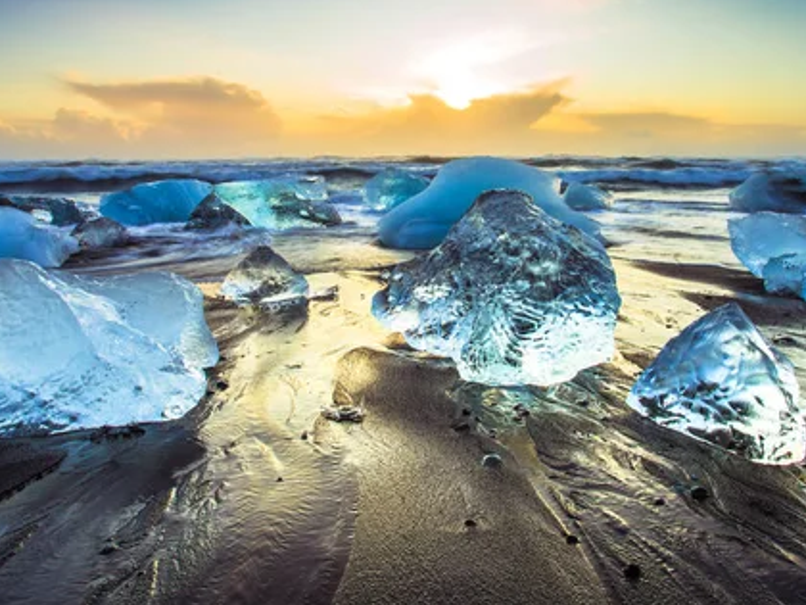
Question: How wide does the small ice chunk at 507,296 measure (m)?
Answer: 0.6 metres.

Question: Looking at this photo, what's the depth of the small ice chunk at 507,296 (m)?
Answer: 1.5 metres.

